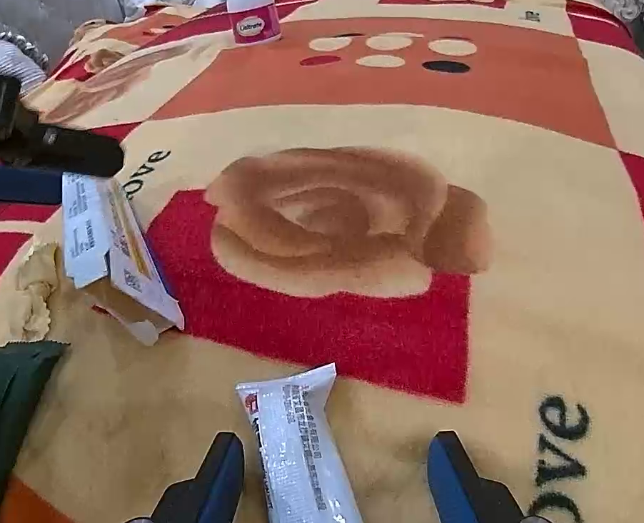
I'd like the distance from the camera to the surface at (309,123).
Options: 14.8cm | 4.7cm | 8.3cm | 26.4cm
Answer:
26.4cm
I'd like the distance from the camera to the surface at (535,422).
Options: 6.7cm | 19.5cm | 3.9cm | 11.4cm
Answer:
11.4cm
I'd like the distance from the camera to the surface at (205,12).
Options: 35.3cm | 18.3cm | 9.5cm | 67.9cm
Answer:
67.9cm
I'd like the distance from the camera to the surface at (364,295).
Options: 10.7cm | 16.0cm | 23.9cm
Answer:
16.0cm
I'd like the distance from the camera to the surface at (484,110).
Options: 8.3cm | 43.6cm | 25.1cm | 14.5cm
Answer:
25.1cm
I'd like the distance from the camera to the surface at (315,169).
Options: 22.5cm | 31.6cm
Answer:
22.5cm
